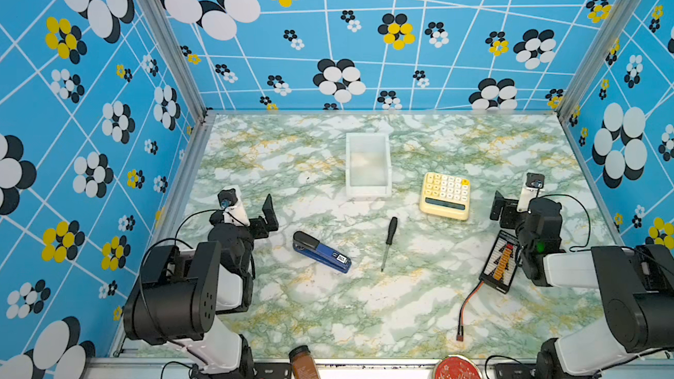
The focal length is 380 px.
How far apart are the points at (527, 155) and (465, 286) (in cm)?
45.8
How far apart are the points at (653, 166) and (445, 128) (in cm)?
52.4
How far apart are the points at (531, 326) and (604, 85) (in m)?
0.69
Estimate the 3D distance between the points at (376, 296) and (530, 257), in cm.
34.3
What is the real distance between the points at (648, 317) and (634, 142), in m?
0.65
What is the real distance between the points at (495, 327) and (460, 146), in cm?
50.4
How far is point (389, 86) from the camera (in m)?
1.21
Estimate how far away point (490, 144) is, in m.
1.14
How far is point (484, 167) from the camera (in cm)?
109.2
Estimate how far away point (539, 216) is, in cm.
73.3
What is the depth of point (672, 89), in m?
0.84
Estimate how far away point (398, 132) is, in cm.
117.4
